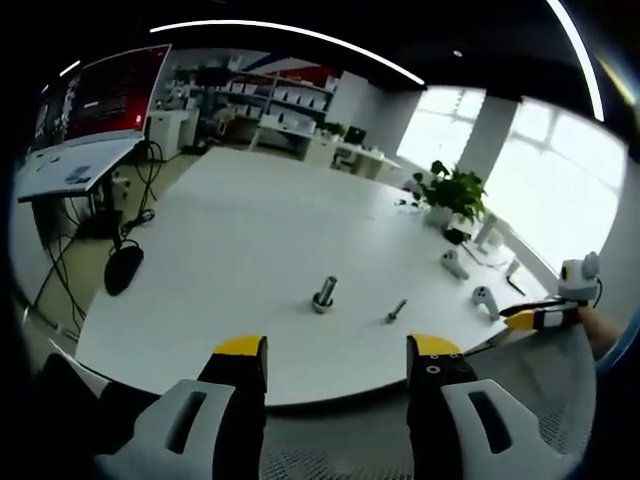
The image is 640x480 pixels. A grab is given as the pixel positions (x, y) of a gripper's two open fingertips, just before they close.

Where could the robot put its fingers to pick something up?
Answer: [[311, 286], [340, 298]]

